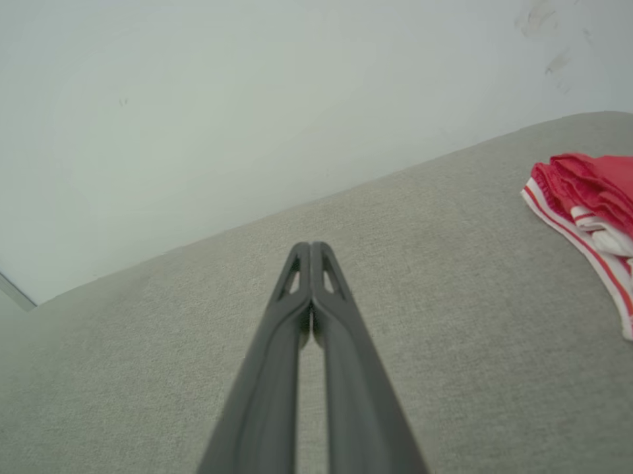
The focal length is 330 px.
What's the distance from my viewpoint to the point at (530,339)?
Answer: 7.8 inches
What's the distance from my viewpoint to the point at (359,131)?
Answer: 24.4 inches
What's the distance from my viewpoint to the point at (248,166)?
Answer: 26.3 inches
What's the distance from my viewpoint to the point at (445,332)?
Answer: 8.7 inches
